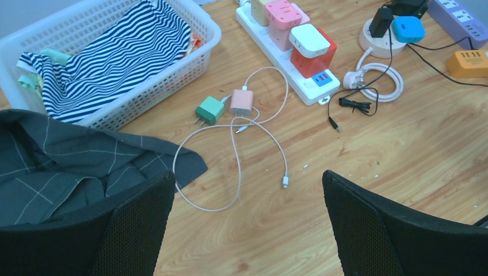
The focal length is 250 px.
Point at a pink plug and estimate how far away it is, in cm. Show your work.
Position in the image: (243, 96)
Edges: (240, 115), (243, 89)
Apparent span = √((243 − 240)² + (115 − 89)²) = 26 px
True span ≈ 4.9 cm
Distance = focal length × true span / apparent span = 250 × 4.9 / 26 = 47.1 cm
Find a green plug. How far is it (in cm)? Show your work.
Position in the image: (209, 111)
Edges: (203, 120), (216, 100)
Apparent span = √((216 − 203)² + (120 − 100)²) = 24 px
True span ≈ 4.8 cm
Distance = focal length × true span / apparent span = 250 × 4.8 / 24 = 50.0 cm
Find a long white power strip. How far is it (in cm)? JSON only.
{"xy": [314, 88], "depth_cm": 48.6}
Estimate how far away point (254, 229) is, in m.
0.403
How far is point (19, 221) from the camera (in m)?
0.371
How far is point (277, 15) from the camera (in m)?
0.458
